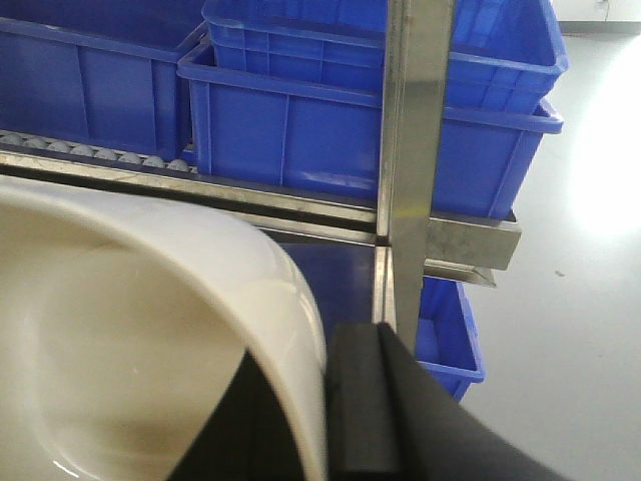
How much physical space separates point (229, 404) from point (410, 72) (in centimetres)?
45.7

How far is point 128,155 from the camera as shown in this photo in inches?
28.56

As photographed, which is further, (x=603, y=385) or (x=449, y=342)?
(x=603, y=385)

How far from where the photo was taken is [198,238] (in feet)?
0.330

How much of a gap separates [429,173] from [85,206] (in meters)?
0.488

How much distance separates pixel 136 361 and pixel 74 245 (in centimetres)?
4.2

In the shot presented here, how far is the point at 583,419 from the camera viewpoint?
4.069 feet

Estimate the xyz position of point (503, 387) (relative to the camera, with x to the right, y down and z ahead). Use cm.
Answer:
(49.6, 43.4, 132.8)

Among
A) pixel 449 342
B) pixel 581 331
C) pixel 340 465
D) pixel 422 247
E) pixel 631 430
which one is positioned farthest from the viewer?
pixel 581 331

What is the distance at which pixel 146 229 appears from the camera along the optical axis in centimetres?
9.1

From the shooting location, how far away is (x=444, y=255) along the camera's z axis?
665 millimetres

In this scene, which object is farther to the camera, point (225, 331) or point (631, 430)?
point (631, 430)

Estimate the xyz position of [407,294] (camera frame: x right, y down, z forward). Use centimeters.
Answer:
(11.6, 9.0, 64.0)

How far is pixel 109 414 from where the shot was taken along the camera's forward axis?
0.522ft

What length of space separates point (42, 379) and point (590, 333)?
63.95 inches

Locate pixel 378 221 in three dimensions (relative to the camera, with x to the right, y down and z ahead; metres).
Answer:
(0.075, -0.002, 0.602)

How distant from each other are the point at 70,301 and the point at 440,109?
0.428 metres

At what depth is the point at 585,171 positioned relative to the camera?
2336mm

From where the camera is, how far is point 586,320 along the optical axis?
5.008 feet

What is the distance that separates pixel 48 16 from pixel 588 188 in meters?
2.143

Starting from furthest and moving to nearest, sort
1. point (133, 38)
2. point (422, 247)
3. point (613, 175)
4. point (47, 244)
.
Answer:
1. point (613, 175)
2. point (133, 38)
3. point (422, 247)
4. point (47, 244)

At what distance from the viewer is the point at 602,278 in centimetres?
169.2

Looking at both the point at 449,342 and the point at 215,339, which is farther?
the point at 449,342
